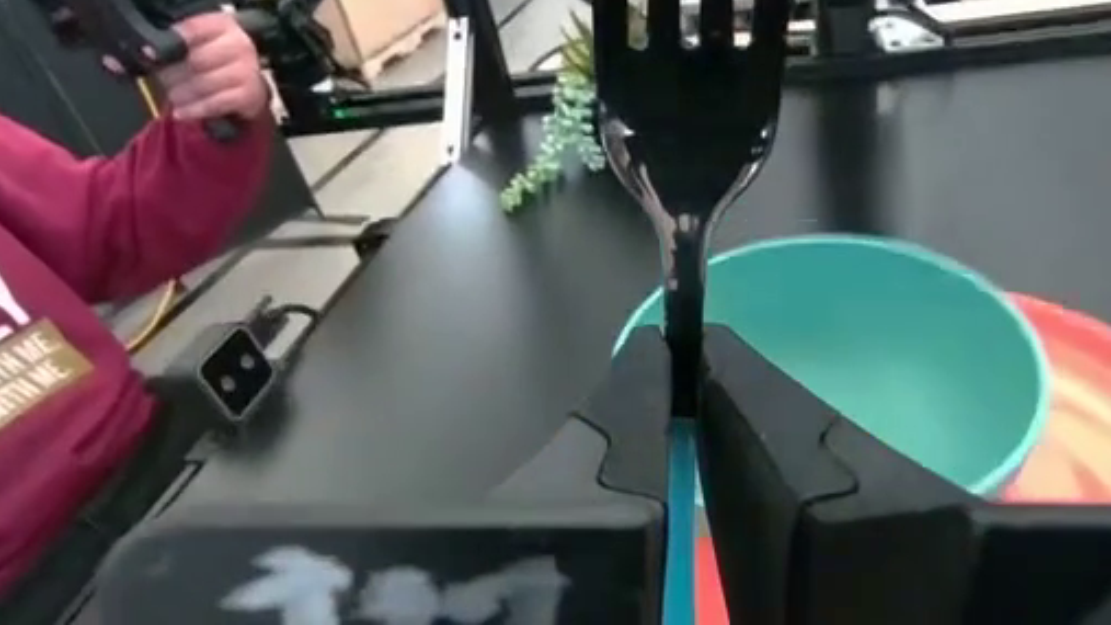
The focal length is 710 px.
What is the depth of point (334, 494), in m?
0.355
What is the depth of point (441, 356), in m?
0.431
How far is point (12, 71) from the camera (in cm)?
193.6
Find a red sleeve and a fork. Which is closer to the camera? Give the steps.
Red sleeve: pixel (121, 218), depth ≈ 69.8 cm
Fork: pixel (686, 97), depth ≈ 9.8 cm
Comparison: 9.8 < 69.8
Answer: fork
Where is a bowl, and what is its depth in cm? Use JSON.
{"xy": [866, 314], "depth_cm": 31.1}
